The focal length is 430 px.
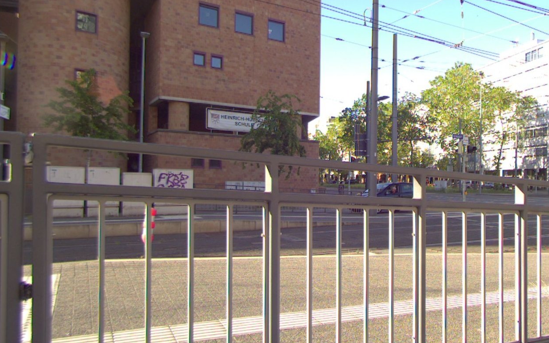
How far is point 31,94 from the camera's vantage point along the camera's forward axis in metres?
27.1

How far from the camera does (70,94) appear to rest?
22.3 metres

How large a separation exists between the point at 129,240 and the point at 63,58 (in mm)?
21110

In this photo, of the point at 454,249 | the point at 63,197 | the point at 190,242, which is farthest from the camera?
the point at 63,197

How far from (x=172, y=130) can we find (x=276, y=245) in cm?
2220

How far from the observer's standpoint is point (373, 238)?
9.70m

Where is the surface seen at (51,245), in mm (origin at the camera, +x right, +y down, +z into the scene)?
(-4208, 1371, 8995)

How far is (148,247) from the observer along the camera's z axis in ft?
27.8

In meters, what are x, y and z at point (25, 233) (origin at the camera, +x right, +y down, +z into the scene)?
(-5.22, 1.27, 10.07)

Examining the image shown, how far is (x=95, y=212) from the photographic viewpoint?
519 inches

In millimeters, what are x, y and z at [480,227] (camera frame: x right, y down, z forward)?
(5834, 1526, 11584)

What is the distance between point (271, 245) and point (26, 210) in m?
7.68

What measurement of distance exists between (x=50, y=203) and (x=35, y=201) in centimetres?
36

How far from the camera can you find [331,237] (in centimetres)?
1004

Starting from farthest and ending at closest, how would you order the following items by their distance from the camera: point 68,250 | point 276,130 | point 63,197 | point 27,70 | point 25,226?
1. point 27,70
2. point 276,130
3. point 63,197
4. point 25,226
5. point 68,250

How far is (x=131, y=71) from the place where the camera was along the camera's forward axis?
35164 millimetres

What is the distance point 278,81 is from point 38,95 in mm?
15136

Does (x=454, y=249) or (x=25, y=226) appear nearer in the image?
(x=454, y=249)

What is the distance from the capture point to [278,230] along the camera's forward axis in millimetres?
11511

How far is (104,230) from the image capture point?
1063cm

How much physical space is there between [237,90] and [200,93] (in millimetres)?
2692

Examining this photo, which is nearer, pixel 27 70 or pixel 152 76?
pixel 27 70

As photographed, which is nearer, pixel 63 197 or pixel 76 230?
pixel 76 230
